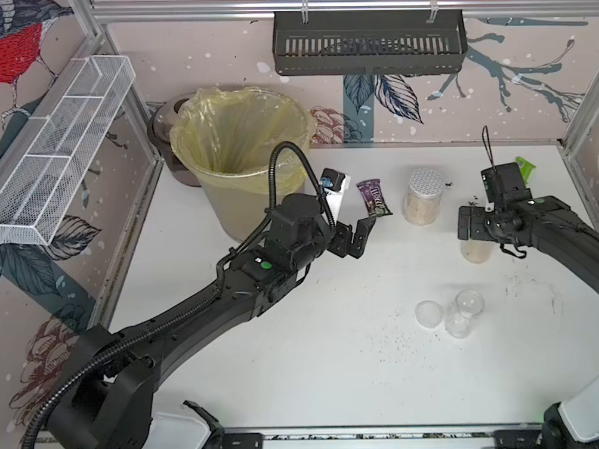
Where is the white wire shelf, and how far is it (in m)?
(91, 89), 0.921 m
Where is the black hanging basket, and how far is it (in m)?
(324, 46), 1.084 m
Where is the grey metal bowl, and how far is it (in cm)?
(159, 126), 105.3 cm
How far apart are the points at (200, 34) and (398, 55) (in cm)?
47.5
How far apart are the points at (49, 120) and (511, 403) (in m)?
1.000
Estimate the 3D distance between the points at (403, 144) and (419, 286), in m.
0.458
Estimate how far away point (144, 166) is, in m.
1.249
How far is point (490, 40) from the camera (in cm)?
104.1
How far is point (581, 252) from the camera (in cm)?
56.1
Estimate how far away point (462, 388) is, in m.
0.823
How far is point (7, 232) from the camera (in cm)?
68.1
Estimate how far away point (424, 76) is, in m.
1.131
